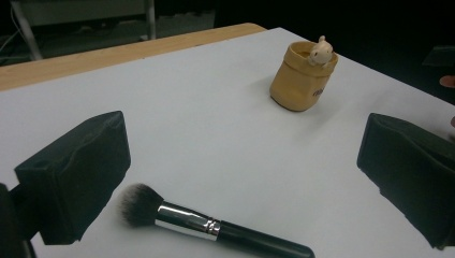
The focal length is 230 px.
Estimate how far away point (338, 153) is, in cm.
29.0
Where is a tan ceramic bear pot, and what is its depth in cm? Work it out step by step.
Pixel: (307, 67)
Endpoints: (286, 108), (321, 36)
Apparent span = √((321 - 286)² + (108 - 36)²) = 80 px
Physical span ≈ 10.2 cm
Distance = focal length × physical span / apparent span = 230 × 10.2 / 80 = 29.3 cm
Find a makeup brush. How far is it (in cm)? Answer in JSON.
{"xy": [144, 209], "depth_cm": 17.8}
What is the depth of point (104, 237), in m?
0.176
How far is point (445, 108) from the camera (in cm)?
43.7
